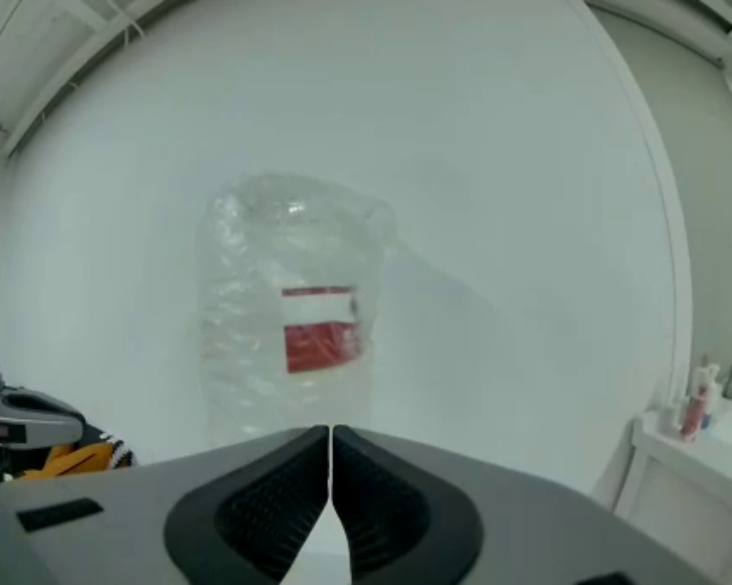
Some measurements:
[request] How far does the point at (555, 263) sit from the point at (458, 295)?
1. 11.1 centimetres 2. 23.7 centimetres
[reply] 2
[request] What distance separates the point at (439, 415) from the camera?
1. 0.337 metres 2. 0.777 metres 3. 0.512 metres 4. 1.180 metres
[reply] 3
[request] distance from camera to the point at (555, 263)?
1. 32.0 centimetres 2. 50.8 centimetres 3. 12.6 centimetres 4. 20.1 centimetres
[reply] 2
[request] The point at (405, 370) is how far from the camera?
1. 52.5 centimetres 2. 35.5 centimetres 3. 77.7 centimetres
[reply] 1
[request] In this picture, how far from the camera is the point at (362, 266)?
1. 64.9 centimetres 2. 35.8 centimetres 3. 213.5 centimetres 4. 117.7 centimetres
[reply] 2
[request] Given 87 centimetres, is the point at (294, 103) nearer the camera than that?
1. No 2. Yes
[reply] 2
